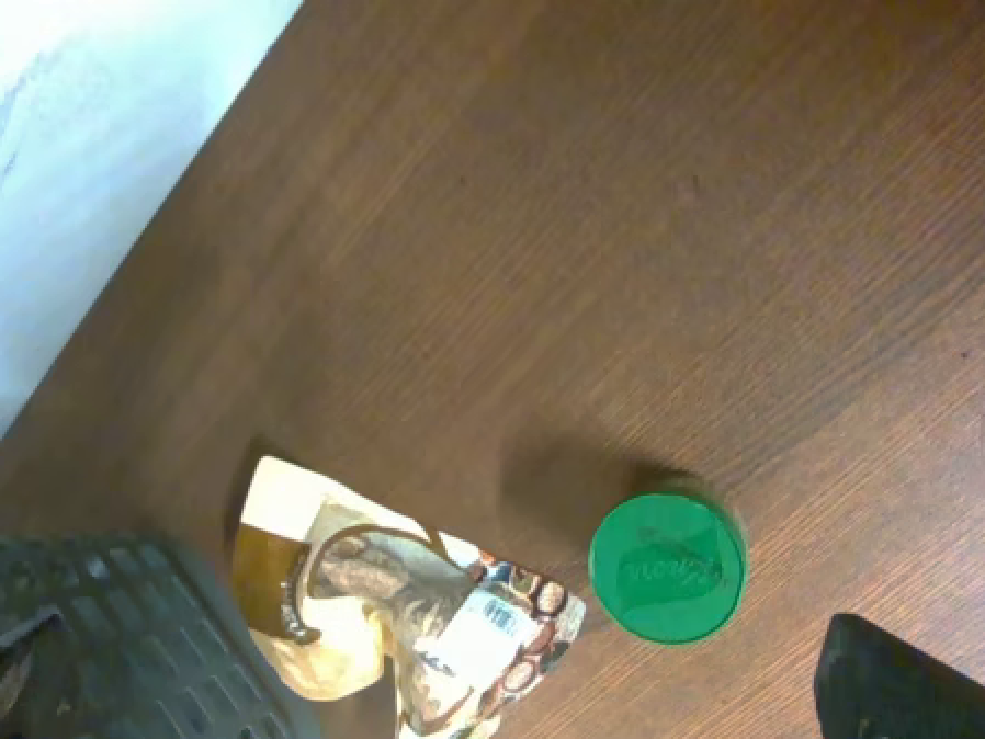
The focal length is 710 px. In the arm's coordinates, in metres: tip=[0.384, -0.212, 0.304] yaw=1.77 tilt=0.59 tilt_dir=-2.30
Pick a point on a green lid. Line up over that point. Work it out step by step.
Green lid: pixel (668, 558)
Going straight down, the gripper lands at: (653, 490)
Gap right in the image ≈ 0.005 m
Gap up in the image ≈ -0.029 m
Image right, in the arm's axes = (cos(yaw), sin(yaw)) = (cos(1.77), sin(1.77)) = (-0.198, 0.980)
Image up, in the arm's axes = (-sin(yaw), cos(yaw)) = (-0.980, -0.198)
Move = gap right × image right + gap up × image up = 0.005 × (-0.198, 0.980) + (-0.029) × (-0.980, -0.198) = (0.027, 0.011) m
Goal = tip + move = (0.384, -0.212) + (0.027, 0.011) = (0.411, -0.201) m
Distance to move = √(0.027² + 0.011²) = 0.029 m
Lined up before moving (within 0.02 m)? 0.029 ≥ 0.02, so no
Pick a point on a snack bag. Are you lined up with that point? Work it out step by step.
Snack bag: pixel (360, 588)
Going straight down, the gripper lands at: (653, 490)
Gap right in the image ≈ -0.173 m
Gap up in the image ≈ -0.070 m
Image right, in the arm's axes = (cos(yaw), sin(yaw)) = (cos(1.77), sin(1.77)) = (-0.198, 0.980)
Image up, in the arm's axes = (-sin(yaw), cos(yaw)) = (-0.980, -0.198)
Move = gap right × image right + gap up × image up = -0.173 × (-0.198, 0.980) + (-0.070) × (-0.980, -0.198) = (0.103, -0.156) m
Goal = tip + move = (0.384, -0.212) + (0.103, -0.156) = (0.487, -0.368) m
Distance to move = √(0.103² + (-0.156)²) = 0.187 m
Lined up (within 0.02 m)? 0.187 ≥ 0.02, so no
